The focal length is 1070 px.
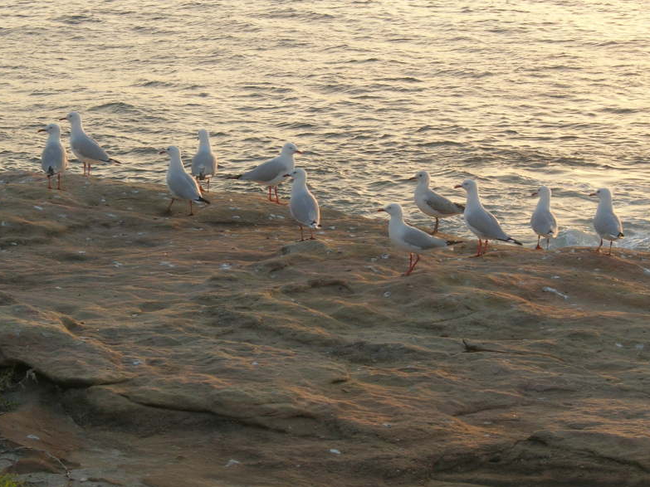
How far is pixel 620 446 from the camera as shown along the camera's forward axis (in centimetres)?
655

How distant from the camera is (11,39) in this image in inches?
1026

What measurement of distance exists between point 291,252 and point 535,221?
3.75 m

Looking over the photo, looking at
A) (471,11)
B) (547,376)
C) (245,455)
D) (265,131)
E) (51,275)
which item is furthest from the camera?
(471,11)

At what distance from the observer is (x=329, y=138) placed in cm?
1946

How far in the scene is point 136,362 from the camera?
24.4ft

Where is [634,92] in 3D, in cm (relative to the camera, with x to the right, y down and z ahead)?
(645, -315, 2224)

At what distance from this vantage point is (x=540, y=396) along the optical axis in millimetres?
7461

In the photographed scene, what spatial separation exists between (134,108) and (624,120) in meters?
9.62

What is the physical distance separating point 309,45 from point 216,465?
65.5ft

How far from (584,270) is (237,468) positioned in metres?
5.51

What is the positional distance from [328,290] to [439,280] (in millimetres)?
1011

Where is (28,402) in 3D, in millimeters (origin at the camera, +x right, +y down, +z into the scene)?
(-1947, 1047, 6994)

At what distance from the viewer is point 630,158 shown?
61.0ft

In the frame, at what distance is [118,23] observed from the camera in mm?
27404

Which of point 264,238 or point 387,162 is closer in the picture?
point 264,238

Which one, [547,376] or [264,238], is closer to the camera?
[547,376]

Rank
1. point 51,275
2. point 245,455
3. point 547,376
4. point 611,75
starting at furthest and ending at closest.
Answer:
point 611,75, point 51,275, point 547,376, point 245,455

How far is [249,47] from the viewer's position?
82.5 feet

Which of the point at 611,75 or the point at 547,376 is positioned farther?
the point at 611,75

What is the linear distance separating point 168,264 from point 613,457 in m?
5.16

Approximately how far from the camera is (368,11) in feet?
92.1

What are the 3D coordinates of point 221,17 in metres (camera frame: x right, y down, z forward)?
(-2.70, -5.89, 27.56)
